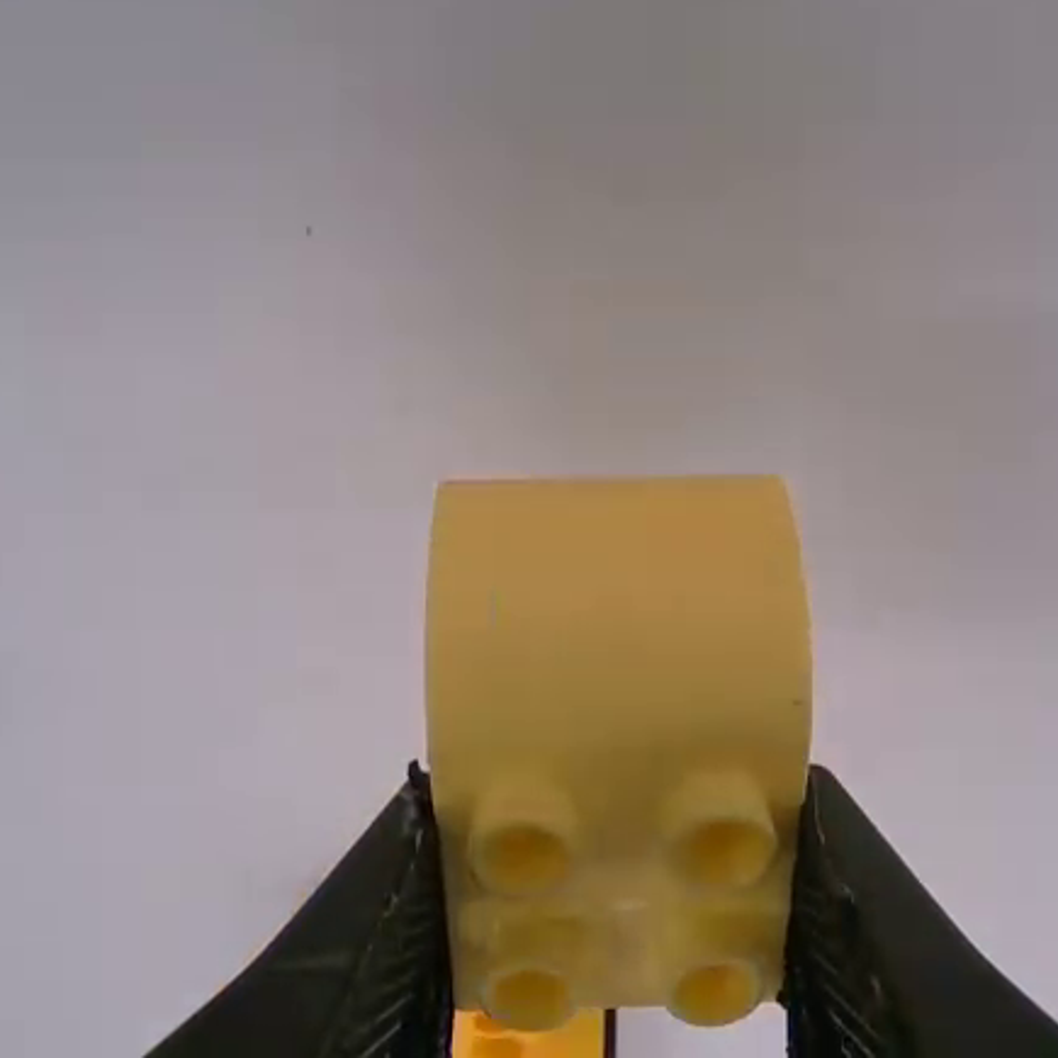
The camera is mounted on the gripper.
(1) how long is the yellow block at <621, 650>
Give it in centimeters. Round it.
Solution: 5 cm
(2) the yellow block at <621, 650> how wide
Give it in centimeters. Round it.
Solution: 3 cm
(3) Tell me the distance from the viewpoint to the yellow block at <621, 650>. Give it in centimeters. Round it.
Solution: 8 cm
